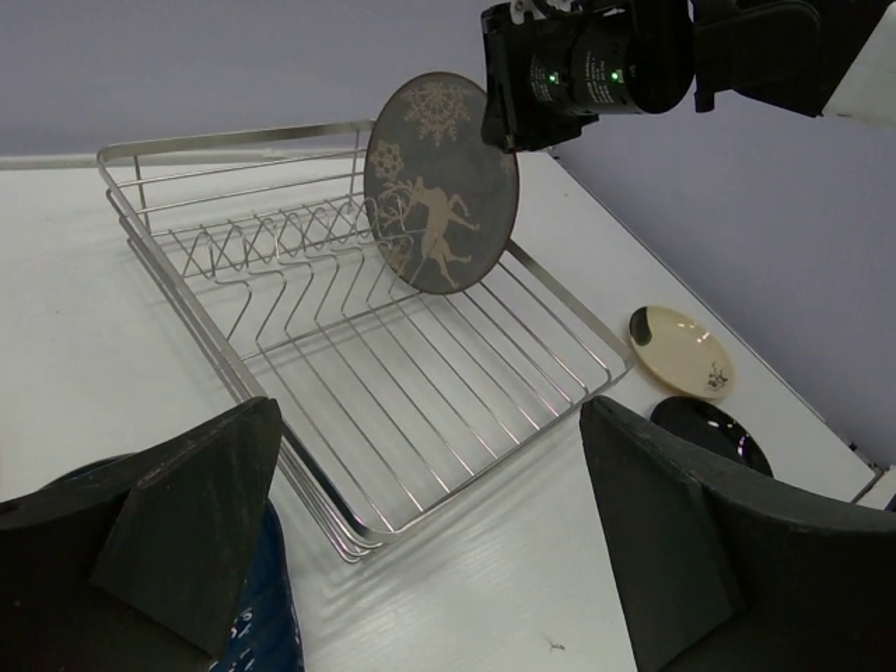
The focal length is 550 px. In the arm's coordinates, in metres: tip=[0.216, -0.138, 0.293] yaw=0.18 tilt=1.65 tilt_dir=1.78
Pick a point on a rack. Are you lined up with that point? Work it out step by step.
Rack: pixel (409, 391)
Where the gripper would land if lowered vertically: (301, 667)
Offset right in the picture ≈ 0.059 m
Offset up in the picture ≈ 0.239 m
Picture right, in the arm's axes = (cos(yaw), sin(yaw)) = (cos(0.18), sin(0.18)) = (0.984, 0.179)
Picture up, in the arm's axes = (-sin(yaw), cos(yaw)) = (-0.179, 0.984)
Move = offset right × picture right + offset up × picture up = 0.059 × (0.984, 0.179) + 0.239 × (-0.179, 0.984) = (0.015, 0.246) m
Target = tip + move = (0.216, -0.138) + (0.015, 0.246) = (0.231, 0.108) m
Distance to move = √(0.015² + 0.246²) = 0.246 m
Lined up (within 0.02 m)? 0.246 ≥ 0.02, so no
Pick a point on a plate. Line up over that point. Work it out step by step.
Plate: pixel (440, 189)
Where the gripper would land if lowered vertically: (301, 667)
Offset right in the picture ≈ 0.051 m
Offset up in the picture ≈ 0.409 m
Picture right, in the arm's axes = (cos(yaw), sin(yaw)) = (cos(0.18), sin(0.18)) = (0.984, 0.179)
Picture up, in the arm's axes = (-sin(yaw), cos(yaw)) = (-0.179, 0.984)
Move = offset right × picture right + offset up × picture up = 0.051 × (0.984, 0.179) + 0.409 × (-0.179, 0.984) = (-0.023, 0.412) m
Target = tip + move = (0.216, -0.138) + (-0.023, 0.412) = (0.193, 0.274) m
Distance to move = √((-0.023)² + 0.412²) = 0.413 m
Lined up already (within 0.02 m)? 0.413 ≥ 0.02, so no
